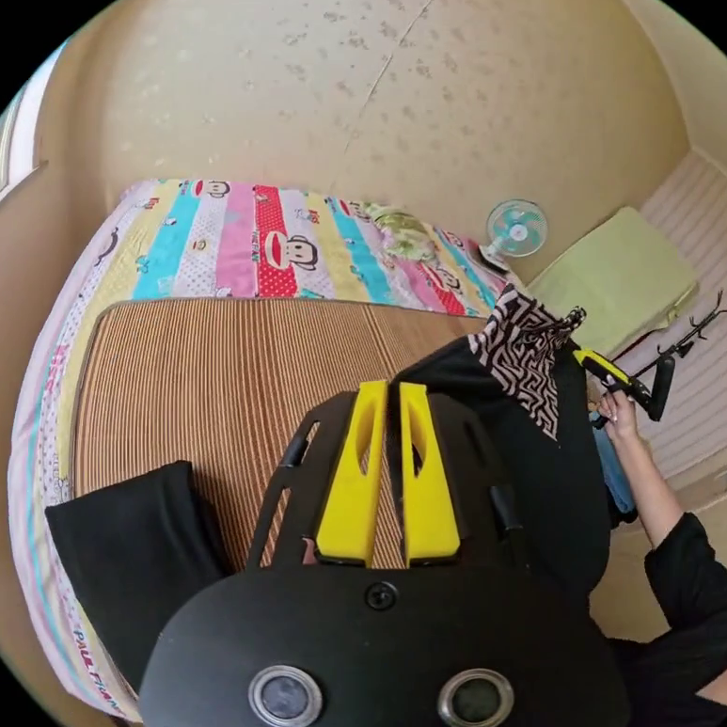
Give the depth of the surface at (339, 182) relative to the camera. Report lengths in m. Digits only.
1.32
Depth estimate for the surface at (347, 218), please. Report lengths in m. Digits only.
1.24
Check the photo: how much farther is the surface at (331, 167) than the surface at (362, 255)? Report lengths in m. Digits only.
0.17
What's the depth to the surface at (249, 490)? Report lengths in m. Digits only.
0.44
